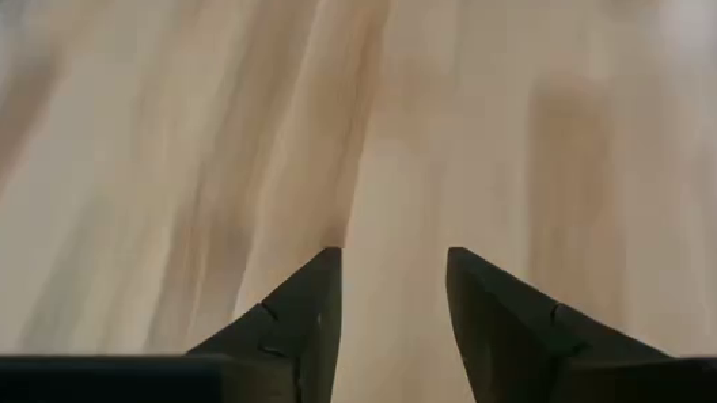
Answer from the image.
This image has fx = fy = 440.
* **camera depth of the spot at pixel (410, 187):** 9.2 inches
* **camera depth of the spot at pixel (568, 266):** 8.6 inches
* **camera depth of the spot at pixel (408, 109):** 10.0 inches
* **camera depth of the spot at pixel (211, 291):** 8.2 inches
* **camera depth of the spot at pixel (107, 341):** 7.8 inches
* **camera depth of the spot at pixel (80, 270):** 8.2 inches
